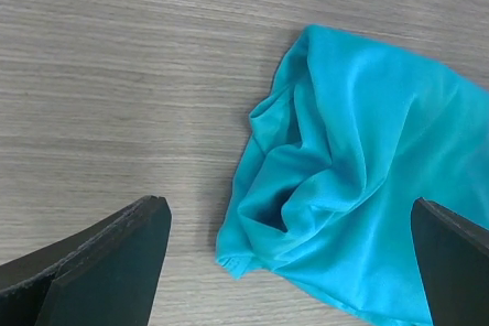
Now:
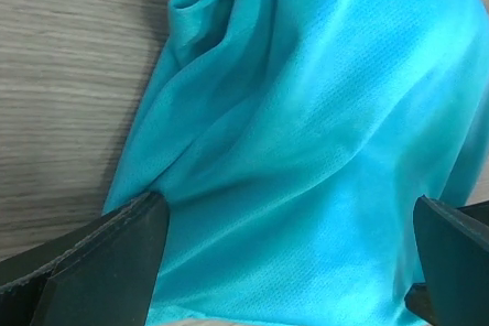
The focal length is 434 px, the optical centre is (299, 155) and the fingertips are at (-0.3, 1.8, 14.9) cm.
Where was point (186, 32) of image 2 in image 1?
[260, 129]
